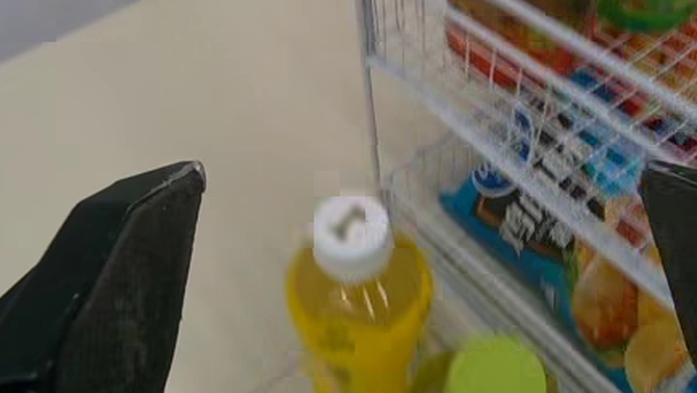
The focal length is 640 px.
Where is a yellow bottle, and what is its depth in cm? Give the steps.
Pixel: (359, 284)
Edge pixels: (287, 294), (423, 329)
Apparent size = sqrt((423 - 287)^2 + (329 - 294)^2) = 140 px
Real size ≈ 5.8 cm
Depth = focal length * real size / apparent size = 640 * 5.8 / 140 = 26.5 cm
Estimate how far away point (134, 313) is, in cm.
7.2
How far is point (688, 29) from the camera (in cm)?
33.1
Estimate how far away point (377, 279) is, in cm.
24.6
